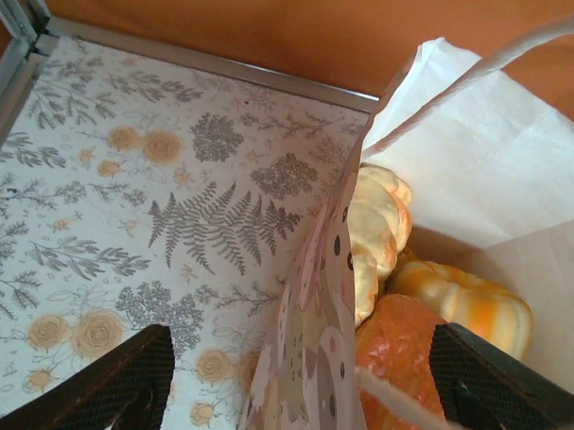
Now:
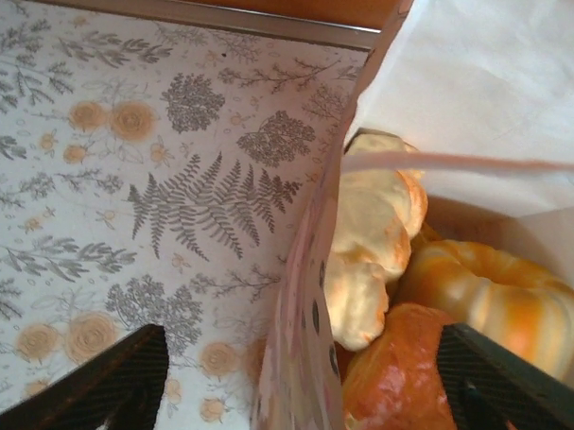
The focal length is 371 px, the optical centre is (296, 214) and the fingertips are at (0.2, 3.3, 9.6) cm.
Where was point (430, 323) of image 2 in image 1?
[411, 306]
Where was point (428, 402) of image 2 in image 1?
[407, 364]
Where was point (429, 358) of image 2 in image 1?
[409, 332]
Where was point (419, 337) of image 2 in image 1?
[401, 315]
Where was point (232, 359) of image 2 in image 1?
[225, 367]
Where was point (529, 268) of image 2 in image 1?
[490, 286]
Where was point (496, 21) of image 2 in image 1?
[464, 87]
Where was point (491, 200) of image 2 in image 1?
[462, 231]
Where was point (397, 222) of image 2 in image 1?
[388, 230]
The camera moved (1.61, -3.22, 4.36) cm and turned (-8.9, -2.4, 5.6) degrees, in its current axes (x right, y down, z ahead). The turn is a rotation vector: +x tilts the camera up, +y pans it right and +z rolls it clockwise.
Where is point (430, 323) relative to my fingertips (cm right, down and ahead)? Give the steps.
In image 1: (411, 306)
Lens distortion: small
Without the rotation = (411, 306) rotated by (8.9, 2.4, -5.6) degrees = (431, 235)
Parallax in y = 235 - 323 = -88 px
Pixels from centre = 235 - 214 = 21 px
Depth = (focal length * move down - pixels from centre * move ahead) / parallax = (371 * (-3.22) - 21 * 4.36) / (-88) = (-1194.62 - 91.56) / (-88) = -1286.18 / (-88) = 14.6 cm
Right of the camera = (x - centre x) * depth / focal length = (430 - 296) * 14.6 / 371 = 5.3 cm
Down from the camera = (y - centre y) * depth / focal length = (323 - 214) * 14.6 / 371 = 4.3 cm
From the fingertips = (right, down, depth) - fingertips = (5.3, 4.3, 14.6) - (0.2, 3.3, 9.6) = (5.1, 1.0, 5.0) cm
Would closing now pinch that exact spot? no
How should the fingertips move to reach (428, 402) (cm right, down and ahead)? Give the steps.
In image 1: (407, 364)
Lens distortion: small
Without the rotation = (407, 364) rotated by (8.9, 2.4, -5.6) degrees = (430, 290)
Parallax in y = 290 - 402 = -112 px
Pixels from centre = 290 - 214 = 76 px
Depth = (focal length * move down - pixels from centre * move ahead) / parallax = (371 * (-3.22) - 76 * 4.36) / (-112) = (-1194.62 - 331.36) / (-112) = -1525.98 / (-112) = 13.6 cm
Right of the camera = (x - centre x) * depth / focal length = (428 - 296) * 13.6 / 371 = 4.8 cm
Down from the camera = (y - centre y) * depth / focal length = (402 - 214) * 13.6 / 371 = 6.9 cm
From the fingertips = (right, down, depth) - fingertips = (4.8, 6.9, 13.6) - (0.2, 3.3, 9.6) = (4.6, 3.6, 4.0) cm
Would closing now pinch that exact spot? no
